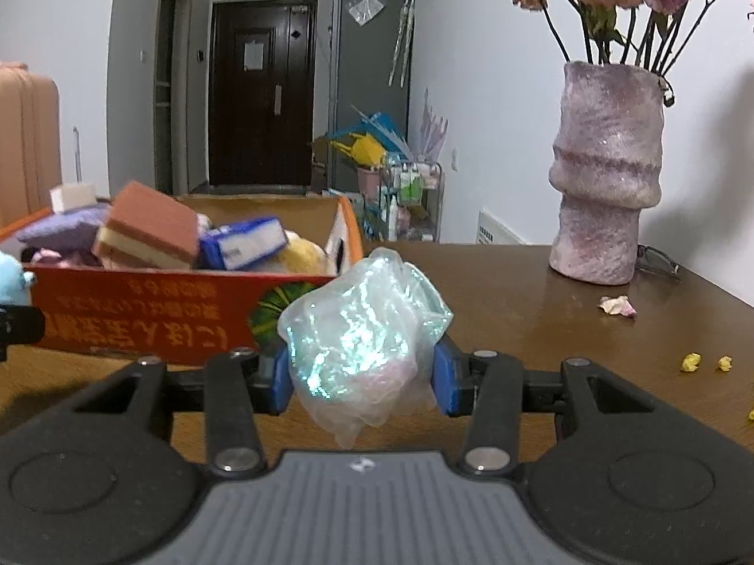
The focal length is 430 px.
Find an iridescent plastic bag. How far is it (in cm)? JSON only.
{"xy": [361, 338], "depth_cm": 11.9}
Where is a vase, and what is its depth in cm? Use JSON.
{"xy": [606, 168], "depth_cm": 38.7}
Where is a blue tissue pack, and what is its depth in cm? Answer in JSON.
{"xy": [240, 245], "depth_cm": 28.5}
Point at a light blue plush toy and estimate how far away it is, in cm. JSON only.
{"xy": [1, 271], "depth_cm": 15.1}
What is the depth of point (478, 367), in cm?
9.8
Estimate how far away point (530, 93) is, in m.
1.073
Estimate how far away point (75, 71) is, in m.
2.190
